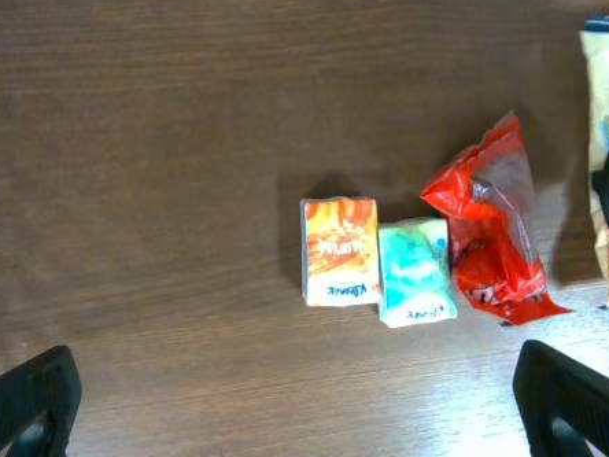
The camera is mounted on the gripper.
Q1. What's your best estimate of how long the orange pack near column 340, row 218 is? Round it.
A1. 7 centimetres

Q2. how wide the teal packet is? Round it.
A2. 5 centimetres

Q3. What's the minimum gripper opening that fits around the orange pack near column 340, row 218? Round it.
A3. 5 centimetres

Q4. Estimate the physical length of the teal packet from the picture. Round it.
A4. 7 centimetres

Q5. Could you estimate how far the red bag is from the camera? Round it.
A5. 31 centimetres

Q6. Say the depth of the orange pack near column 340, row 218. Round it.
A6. 31 centimetres

